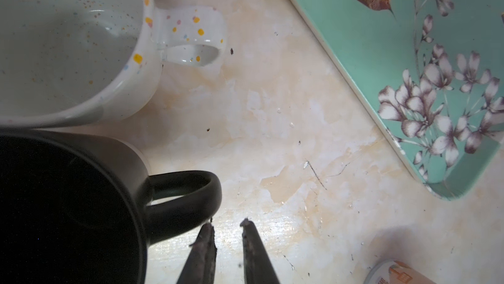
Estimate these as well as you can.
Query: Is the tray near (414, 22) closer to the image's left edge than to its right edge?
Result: no
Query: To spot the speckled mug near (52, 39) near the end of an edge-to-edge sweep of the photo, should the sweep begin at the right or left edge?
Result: right
